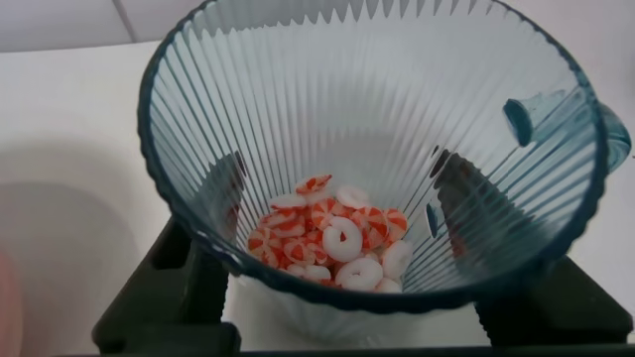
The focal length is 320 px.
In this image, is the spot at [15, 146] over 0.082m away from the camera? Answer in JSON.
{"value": true}

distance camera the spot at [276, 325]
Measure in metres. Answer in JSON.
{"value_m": 0.132}

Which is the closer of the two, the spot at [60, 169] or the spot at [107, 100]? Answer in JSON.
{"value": "spot at [60, 169]"}

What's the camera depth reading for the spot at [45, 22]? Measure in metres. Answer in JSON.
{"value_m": 0.236}

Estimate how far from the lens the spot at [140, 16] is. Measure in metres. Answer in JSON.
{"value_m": 0.251}

